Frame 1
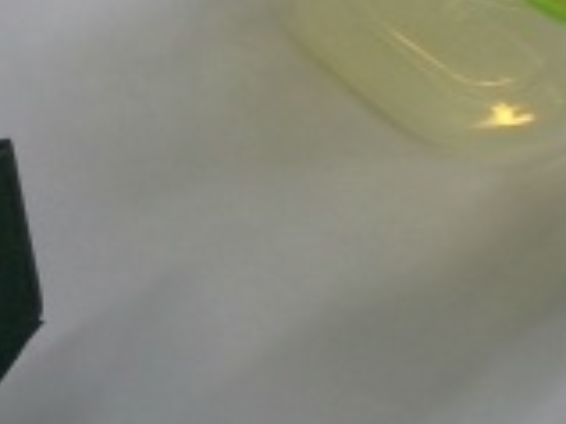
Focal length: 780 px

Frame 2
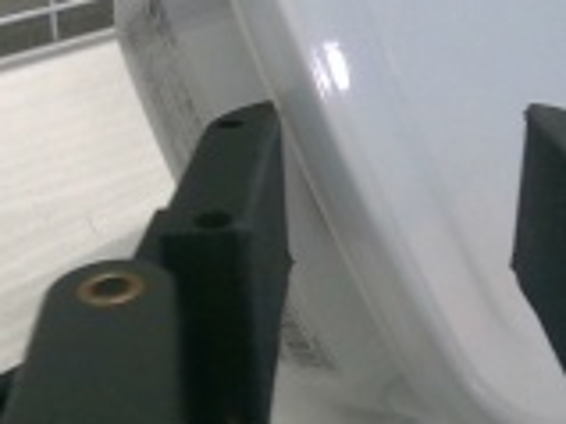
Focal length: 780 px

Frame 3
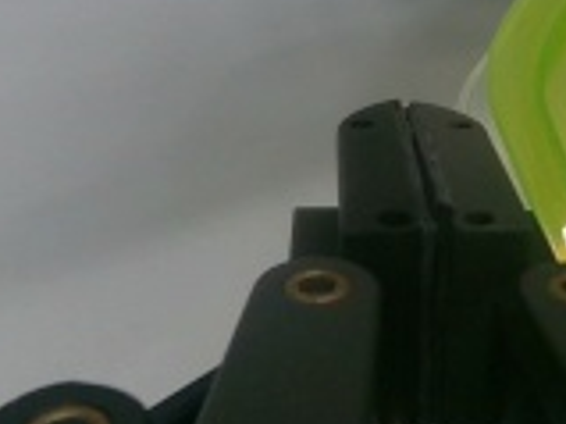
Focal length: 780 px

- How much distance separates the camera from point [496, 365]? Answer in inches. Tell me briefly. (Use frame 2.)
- It's about 5.7 inches away.
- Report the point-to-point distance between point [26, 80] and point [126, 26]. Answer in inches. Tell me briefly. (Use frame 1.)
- Just about 0.8 inches.
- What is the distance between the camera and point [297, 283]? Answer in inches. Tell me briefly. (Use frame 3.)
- Somewhere near 3.2 inches.
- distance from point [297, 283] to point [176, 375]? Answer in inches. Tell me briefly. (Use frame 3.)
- Somewhere around 2.8 inches.
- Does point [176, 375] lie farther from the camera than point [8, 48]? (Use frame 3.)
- no
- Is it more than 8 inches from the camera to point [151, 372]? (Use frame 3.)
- no
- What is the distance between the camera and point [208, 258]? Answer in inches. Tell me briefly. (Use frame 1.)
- Depth: 4.9 inches.
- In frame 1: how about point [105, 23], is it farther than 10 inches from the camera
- no
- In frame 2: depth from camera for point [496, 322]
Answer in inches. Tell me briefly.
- 5.8 inches or so.
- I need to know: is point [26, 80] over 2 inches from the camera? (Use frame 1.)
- yes
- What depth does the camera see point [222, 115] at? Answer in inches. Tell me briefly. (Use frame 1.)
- It's about 5.4 inches away.
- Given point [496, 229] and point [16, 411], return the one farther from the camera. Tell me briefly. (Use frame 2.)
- Point [496, 229] is the farther one.
